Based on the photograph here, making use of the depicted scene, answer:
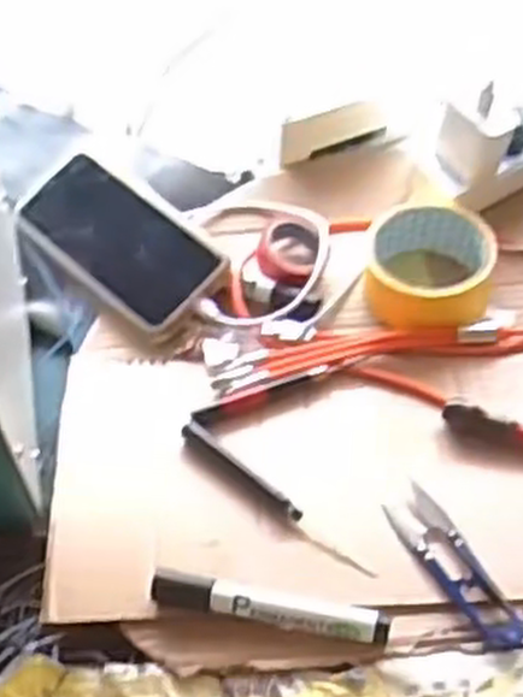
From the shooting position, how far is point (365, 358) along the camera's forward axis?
64.3 cm

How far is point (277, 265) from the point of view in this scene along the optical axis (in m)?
0.690

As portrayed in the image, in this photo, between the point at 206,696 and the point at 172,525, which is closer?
the point at 206,696

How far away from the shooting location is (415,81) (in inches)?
42.95

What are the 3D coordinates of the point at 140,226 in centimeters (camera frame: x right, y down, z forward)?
(-8.6, -8.4, 70.4)

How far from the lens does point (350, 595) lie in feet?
1.707

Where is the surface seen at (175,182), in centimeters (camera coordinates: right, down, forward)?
(-6.5, -12.3, 74.8)

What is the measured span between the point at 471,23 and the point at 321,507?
69.0 centimetres

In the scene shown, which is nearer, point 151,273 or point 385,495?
point 385,495

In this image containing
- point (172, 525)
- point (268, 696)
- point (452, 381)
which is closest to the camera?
point (268, 696)

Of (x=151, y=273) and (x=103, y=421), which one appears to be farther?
(x=151, y=273)

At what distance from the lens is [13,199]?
0.734 metres

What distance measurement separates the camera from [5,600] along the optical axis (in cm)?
55.2

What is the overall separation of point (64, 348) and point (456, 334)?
10.78 inches

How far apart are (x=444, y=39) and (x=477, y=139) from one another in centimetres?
43.0

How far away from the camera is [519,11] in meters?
1.059

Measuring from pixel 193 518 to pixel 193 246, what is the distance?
217 mm

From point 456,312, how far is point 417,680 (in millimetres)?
282

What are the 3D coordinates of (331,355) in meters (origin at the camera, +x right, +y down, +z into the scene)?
(0.047, 0.006, 0.641)

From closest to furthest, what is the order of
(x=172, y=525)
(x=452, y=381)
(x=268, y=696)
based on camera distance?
(x=268, y=696), (x=172, y=525), (x=452, y=381)

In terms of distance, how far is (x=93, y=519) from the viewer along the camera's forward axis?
0.563 m

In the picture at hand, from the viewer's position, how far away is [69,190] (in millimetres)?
733

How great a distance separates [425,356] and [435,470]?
0.093m
